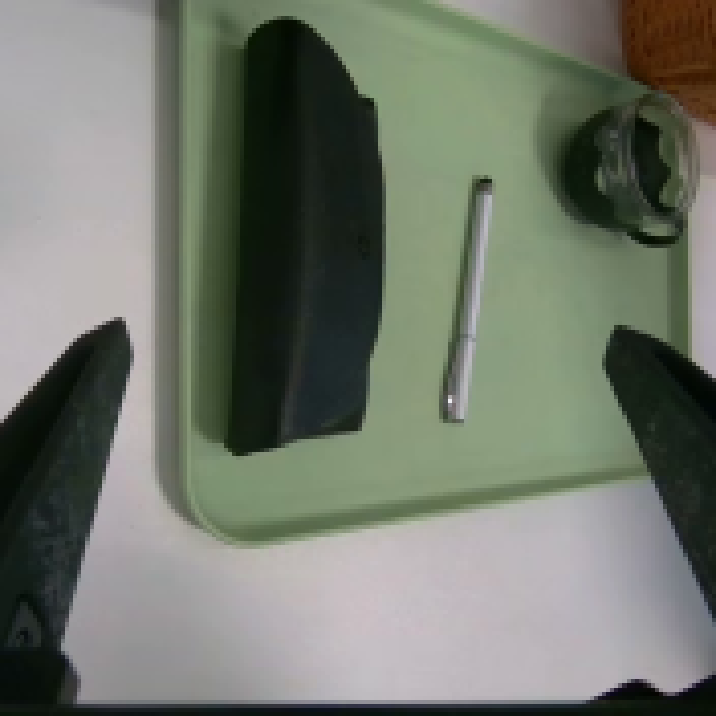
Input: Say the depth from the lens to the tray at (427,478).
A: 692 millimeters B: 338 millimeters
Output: B
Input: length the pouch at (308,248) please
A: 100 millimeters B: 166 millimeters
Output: B
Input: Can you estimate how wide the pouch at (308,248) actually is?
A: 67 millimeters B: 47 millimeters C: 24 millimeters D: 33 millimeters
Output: A
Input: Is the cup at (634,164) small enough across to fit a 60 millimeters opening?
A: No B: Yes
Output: A
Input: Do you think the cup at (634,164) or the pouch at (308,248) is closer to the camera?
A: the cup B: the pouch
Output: B
